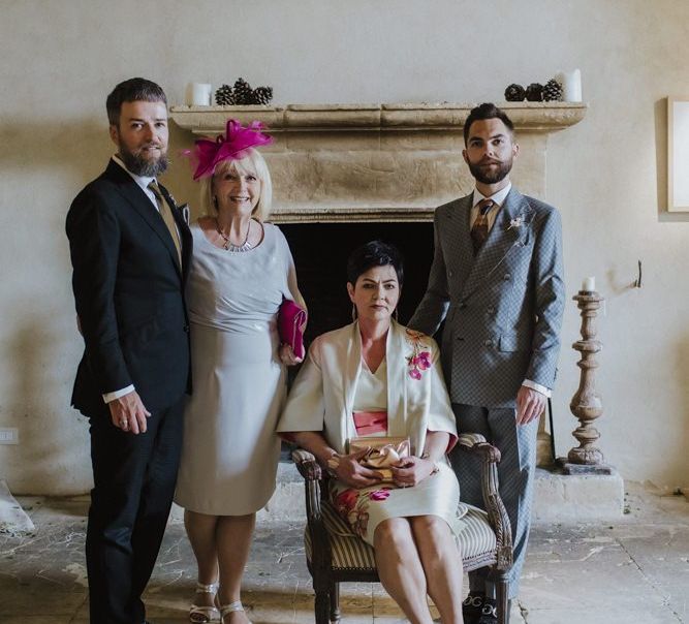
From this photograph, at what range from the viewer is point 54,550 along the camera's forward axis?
3.18 meters

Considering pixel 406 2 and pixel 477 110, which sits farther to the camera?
pixel 406 2

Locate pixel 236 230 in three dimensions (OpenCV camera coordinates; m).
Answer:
(-0.32, -0.24, 2.42)

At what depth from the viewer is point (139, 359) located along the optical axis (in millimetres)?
2221

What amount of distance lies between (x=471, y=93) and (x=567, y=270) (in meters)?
0.90

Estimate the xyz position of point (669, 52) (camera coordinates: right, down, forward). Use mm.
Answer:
(1425, -1138, 3584)

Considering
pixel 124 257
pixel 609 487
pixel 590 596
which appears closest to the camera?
pixel 124 257

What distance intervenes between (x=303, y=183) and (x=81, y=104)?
1.07 metres

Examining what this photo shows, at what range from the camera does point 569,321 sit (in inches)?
146

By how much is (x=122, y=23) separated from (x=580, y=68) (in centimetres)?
203

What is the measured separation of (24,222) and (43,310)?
0.41 m

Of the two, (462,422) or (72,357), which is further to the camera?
(72,357)

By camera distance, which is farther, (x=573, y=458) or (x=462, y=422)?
(x=573, y=458)

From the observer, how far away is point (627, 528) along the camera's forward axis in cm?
334

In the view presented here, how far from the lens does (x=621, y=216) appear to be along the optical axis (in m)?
3.66

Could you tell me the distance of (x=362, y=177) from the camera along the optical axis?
3574 millimetres

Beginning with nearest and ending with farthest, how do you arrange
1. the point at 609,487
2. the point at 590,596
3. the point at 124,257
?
1. the point at 124,257
2. the point at 590,596
3. the point at 609,487

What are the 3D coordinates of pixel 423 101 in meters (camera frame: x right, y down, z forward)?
(0.34, -0.92, 3.59)

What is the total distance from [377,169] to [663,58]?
1.35 metres

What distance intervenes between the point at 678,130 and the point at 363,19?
1462 mm

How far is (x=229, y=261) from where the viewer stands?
2.38 meters

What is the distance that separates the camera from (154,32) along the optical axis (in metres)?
3.62

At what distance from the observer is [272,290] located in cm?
242
